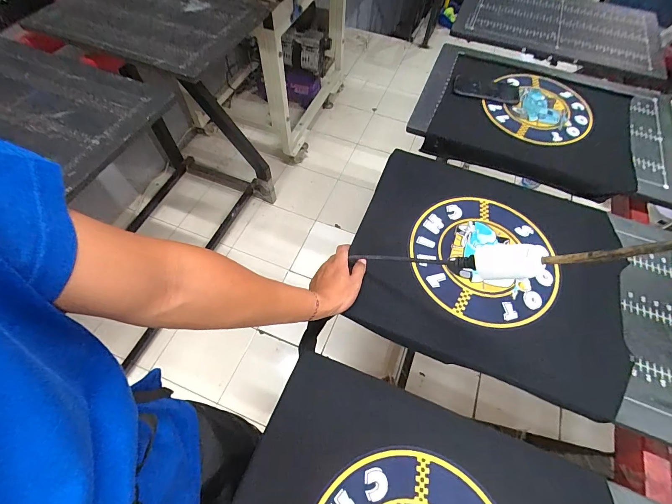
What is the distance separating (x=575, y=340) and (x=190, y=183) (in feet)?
6.476

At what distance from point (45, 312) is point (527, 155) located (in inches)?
33.64

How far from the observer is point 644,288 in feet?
1.894

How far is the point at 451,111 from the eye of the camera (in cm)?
78.6

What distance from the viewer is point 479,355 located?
504 millimetres

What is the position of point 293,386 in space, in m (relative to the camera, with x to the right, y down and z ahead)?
(-0.064, 0.204, 0.493)

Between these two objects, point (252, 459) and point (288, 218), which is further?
point (288, 218)

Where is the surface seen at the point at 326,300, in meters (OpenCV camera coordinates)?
(-0.014, 0.076, 0.506)

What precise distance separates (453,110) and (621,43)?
0.649 m

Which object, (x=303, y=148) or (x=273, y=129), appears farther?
(x=303, y=148)

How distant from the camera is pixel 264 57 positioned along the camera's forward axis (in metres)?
1.402

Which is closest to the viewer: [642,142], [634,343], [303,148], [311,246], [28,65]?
[634,343]

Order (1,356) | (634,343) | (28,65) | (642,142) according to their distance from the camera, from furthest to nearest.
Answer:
(28,65) > (642,142) > (634,343) > (1,356)

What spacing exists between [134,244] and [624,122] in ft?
3.495

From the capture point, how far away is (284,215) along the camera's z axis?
5.878 ft

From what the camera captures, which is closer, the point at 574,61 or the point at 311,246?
the point at 574,61

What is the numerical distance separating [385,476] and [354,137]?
1.986 m

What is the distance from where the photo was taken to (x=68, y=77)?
2.866 feet

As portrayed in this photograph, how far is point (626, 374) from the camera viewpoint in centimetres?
49.6

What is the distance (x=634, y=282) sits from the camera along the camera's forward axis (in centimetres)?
58.4

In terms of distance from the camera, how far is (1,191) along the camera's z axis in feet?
0.679

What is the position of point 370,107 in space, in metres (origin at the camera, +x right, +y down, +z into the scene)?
(0.253, -1.048, 2.359)

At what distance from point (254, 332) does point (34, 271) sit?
4.103 feet
